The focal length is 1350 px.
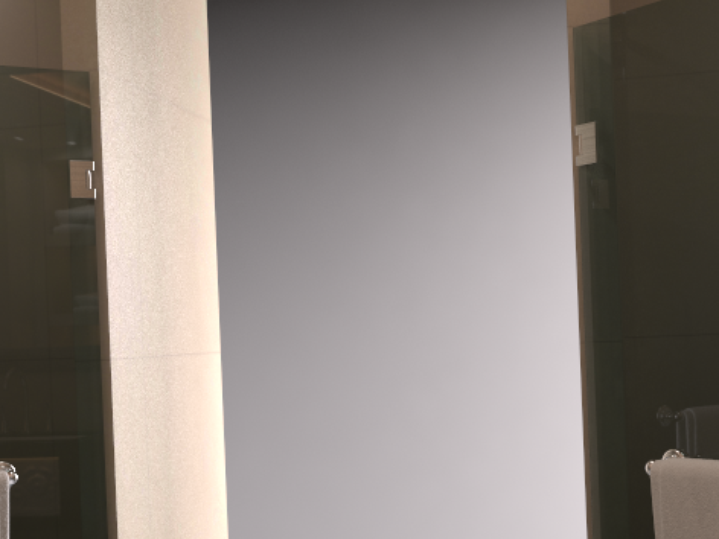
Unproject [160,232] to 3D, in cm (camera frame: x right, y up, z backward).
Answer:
(-48, 9, -328)

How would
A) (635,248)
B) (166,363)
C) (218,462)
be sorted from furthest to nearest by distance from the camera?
(635,248), (218,462), (166,363)

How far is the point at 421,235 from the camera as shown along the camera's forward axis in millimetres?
5587

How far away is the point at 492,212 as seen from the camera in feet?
18.1

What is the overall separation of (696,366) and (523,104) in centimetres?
130

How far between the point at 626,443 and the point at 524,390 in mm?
484

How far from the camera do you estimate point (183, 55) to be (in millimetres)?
3531

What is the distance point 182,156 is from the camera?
3.47m

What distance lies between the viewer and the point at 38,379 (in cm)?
613

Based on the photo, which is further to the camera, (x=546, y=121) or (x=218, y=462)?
(x=546, y=121)

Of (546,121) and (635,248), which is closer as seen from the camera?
(546,121)

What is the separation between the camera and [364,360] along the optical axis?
5612 millimetres

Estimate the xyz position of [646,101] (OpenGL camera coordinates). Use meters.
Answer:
(1.25, 0.73, -6.01)

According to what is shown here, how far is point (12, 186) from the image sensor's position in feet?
20.7

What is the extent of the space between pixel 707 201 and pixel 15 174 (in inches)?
123

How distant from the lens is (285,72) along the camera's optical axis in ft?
18.8

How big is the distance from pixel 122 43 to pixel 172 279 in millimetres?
600

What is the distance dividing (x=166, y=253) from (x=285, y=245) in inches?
94.1

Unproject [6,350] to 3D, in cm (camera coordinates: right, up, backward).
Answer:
(-161, -37, -610)

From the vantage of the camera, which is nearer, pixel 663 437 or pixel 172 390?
pixel 172 390

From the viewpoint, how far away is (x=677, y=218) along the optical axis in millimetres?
5826

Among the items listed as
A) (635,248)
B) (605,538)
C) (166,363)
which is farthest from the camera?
(635,248)

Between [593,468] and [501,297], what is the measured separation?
31.4 inches
